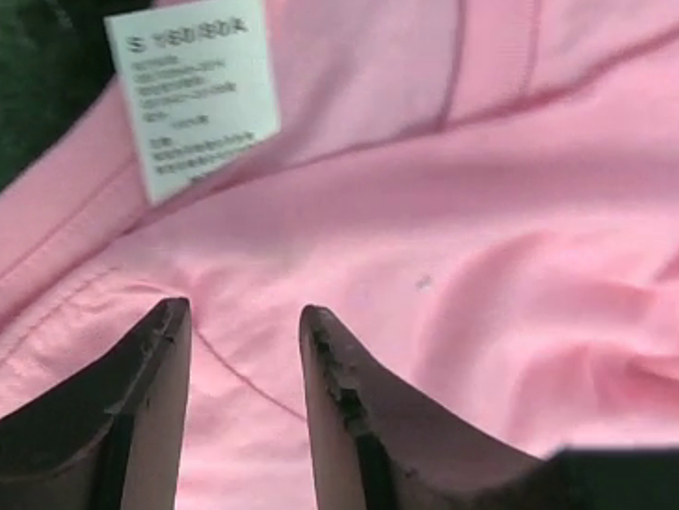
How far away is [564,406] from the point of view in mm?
220

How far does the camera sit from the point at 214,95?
0.153 meters

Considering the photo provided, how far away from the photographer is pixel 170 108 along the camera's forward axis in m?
0.151

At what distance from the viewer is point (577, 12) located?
17.5 centimetres

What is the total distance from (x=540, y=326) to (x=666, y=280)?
0.043 meters

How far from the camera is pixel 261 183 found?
6.43 inches

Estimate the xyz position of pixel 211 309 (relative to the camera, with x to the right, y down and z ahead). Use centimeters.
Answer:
(-3.1, 1.3, 17.4)

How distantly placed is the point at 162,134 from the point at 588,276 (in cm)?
12.2

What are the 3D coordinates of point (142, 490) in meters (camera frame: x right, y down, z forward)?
(-0.024, 0.028, 0.085)

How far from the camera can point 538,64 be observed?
17.8 centimetres

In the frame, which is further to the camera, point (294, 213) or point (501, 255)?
point (501, 255)

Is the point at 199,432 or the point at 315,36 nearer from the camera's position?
the point at 315,36

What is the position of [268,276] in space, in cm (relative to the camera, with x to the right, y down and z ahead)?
(-1.7, 0.5, 17.3)

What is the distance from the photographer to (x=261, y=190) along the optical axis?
0.164 metres

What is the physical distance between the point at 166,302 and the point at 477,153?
0.285 ft

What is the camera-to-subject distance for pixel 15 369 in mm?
163

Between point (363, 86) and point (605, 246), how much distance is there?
0.275 feet

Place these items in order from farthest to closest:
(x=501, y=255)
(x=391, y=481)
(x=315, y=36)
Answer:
(x=501, y=255) > (x=315, y=36) > (x=391, y=481)

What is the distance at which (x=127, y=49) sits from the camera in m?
0.141

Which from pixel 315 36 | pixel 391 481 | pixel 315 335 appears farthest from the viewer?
pixel 315 36

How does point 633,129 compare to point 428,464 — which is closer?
point 428,464

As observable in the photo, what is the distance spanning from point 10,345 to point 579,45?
152 mm

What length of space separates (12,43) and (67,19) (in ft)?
0.040
